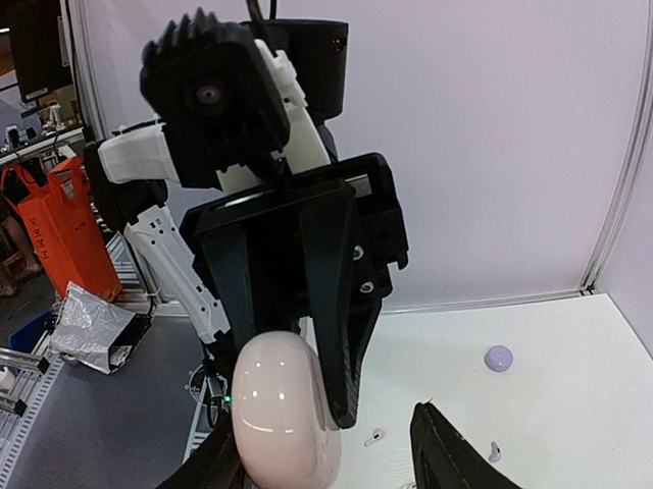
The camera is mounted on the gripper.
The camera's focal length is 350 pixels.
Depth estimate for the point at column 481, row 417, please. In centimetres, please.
About 45.1 centimetres
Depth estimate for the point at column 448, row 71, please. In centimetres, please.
About 46.5 centimetres
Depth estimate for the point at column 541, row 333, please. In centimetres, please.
About 57.0 centimetres
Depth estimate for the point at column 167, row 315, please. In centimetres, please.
About 67.2 centimetres
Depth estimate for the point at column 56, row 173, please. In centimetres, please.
About 52.5 centimetres
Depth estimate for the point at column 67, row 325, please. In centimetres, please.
About 55.7 centimetres
